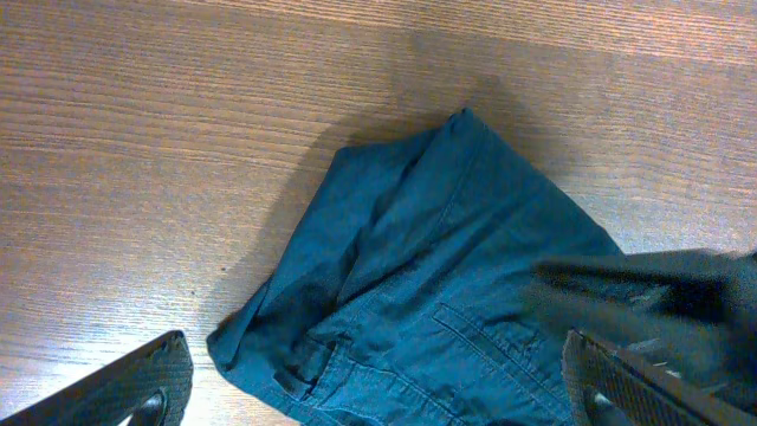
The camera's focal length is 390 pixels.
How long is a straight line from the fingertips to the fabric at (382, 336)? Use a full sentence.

The gap from the gripper tips to the fabric at (382, 336) is around 18.1 centimeters.

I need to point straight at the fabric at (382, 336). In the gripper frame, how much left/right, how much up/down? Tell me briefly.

Go 0.2 centimeters right and 12.3 centimeters down.

